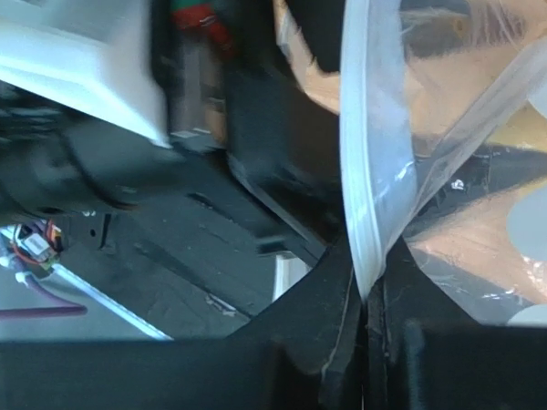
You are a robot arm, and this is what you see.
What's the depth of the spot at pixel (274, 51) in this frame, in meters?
Roughly 0.156m from the viewpoint.

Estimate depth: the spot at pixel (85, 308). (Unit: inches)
That's 21.3in.

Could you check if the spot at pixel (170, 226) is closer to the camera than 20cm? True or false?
False.

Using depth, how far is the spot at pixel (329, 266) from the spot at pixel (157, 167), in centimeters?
About 7.1cm.

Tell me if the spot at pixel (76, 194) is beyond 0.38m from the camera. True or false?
False.

